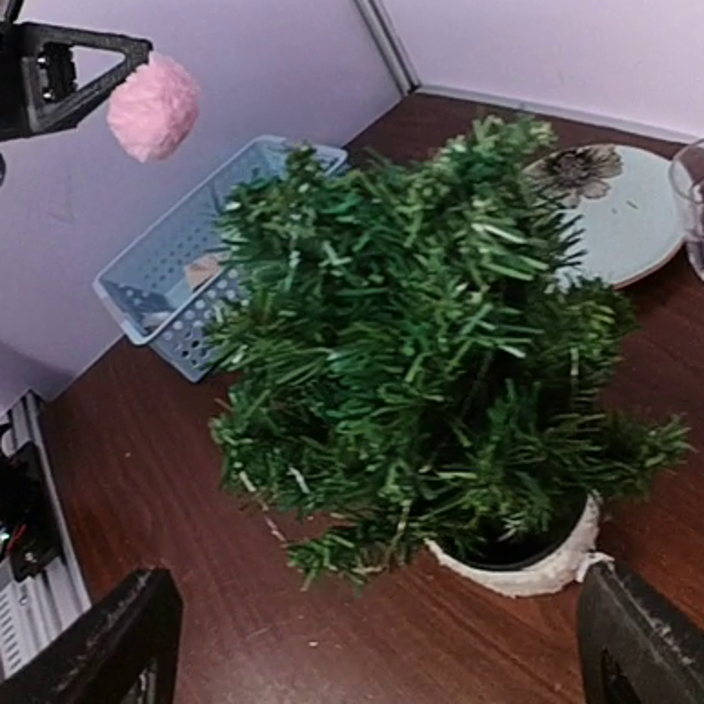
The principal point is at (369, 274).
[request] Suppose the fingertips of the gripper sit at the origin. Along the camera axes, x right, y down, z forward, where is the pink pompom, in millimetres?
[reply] [-121, -140, 227]
